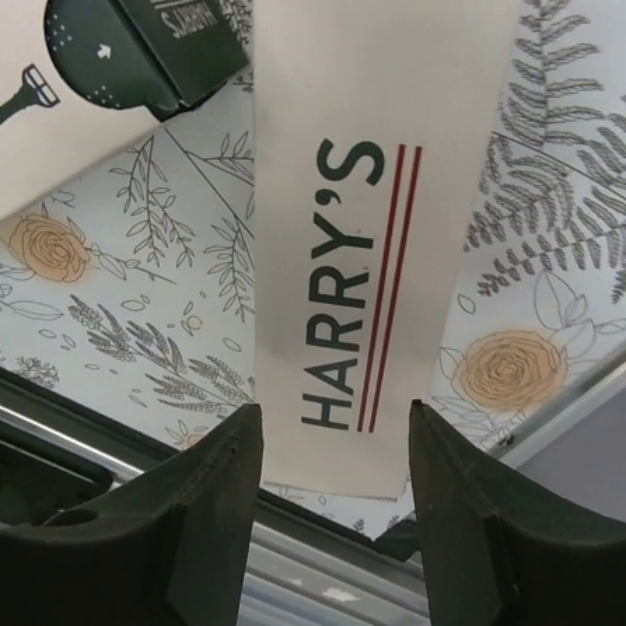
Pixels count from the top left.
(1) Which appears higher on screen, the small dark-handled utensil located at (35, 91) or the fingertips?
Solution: the small dark-handled utensil located at (35, 91)
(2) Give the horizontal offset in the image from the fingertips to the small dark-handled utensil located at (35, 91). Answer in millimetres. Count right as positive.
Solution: -59
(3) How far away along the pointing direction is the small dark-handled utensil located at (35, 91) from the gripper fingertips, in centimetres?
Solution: 2.5
